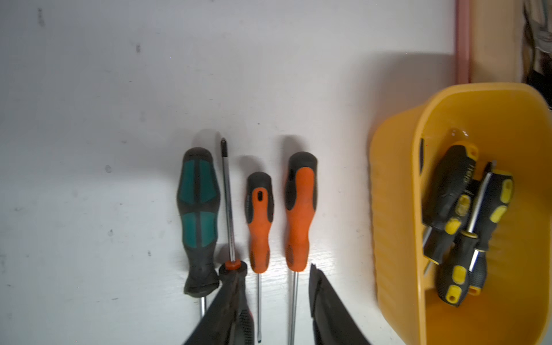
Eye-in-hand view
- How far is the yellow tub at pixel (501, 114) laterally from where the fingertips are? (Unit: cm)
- right by 21.4 centimetres
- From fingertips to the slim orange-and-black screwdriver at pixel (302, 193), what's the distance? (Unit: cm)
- 7.6 centimetres
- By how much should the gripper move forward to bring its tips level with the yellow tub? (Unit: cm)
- 12.2 centimetres
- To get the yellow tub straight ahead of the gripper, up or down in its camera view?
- up
